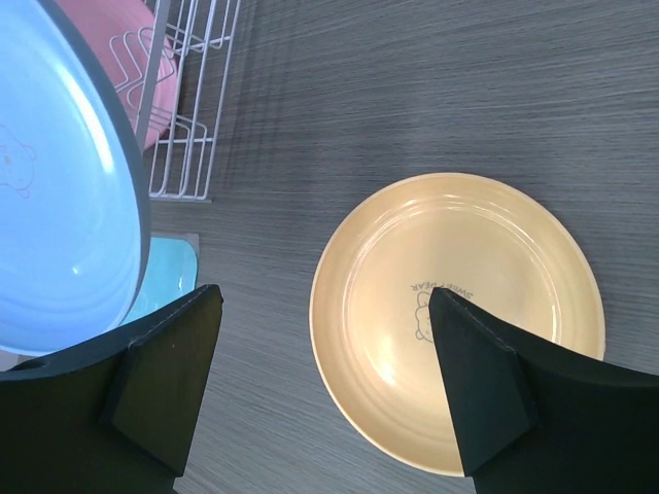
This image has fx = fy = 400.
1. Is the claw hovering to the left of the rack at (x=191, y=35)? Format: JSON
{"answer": false}
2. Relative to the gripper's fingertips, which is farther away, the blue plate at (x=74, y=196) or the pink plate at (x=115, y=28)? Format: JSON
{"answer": "pink plate"}
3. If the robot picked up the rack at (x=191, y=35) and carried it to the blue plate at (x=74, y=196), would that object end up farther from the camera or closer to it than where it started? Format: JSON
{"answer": "closer"}
